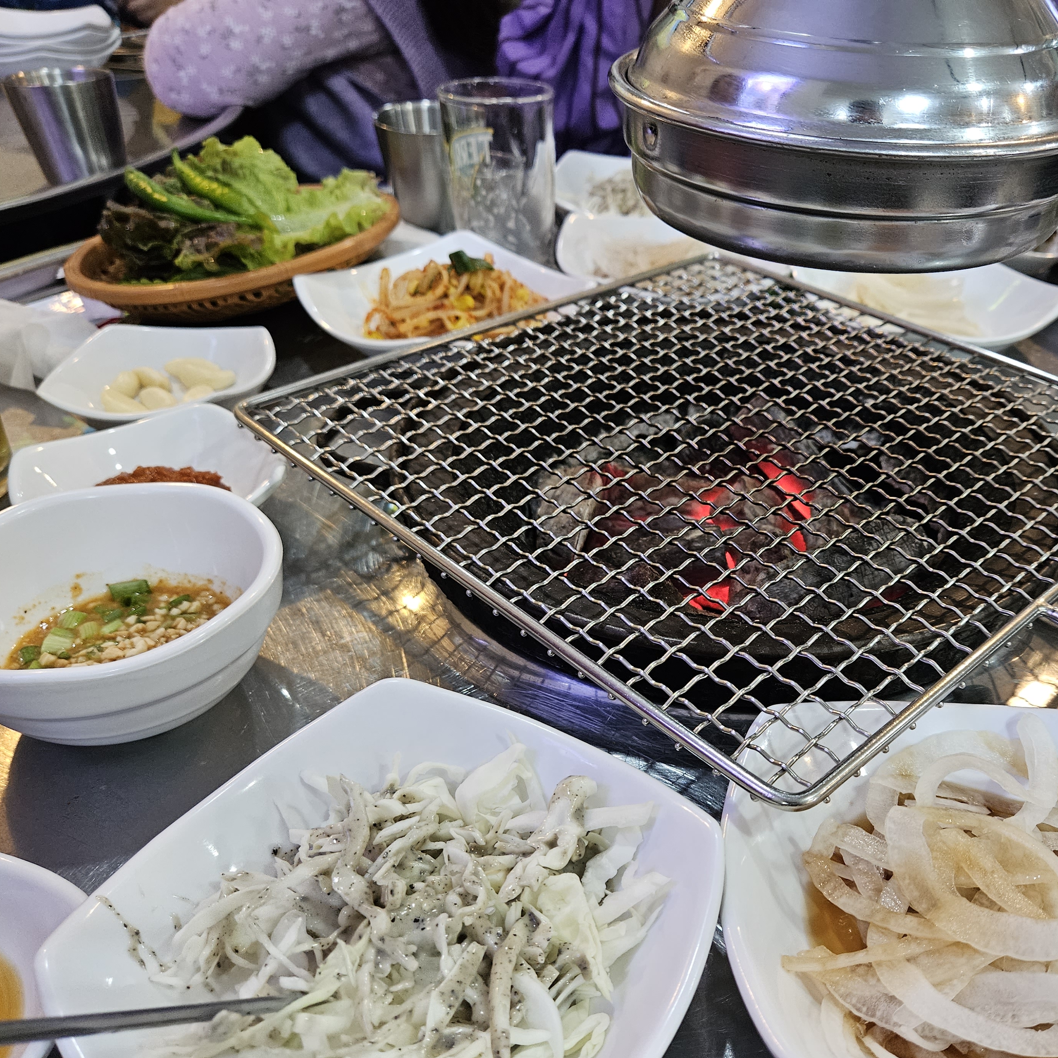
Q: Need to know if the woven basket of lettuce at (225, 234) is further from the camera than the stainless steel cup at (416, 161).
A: No.
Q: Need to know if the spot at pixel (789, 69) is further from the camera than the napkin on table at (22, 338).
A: No.
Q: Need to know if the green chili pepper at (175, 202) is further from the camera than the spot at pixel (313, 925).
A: Yes.
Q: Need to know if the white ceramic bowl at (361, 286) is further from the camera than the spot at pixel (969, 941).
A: Yes.
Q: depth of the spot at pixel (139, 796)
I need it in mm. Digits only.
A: 412
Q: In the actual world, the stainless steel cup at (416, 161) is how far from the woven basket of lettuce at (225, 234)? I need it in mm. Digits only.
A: 156
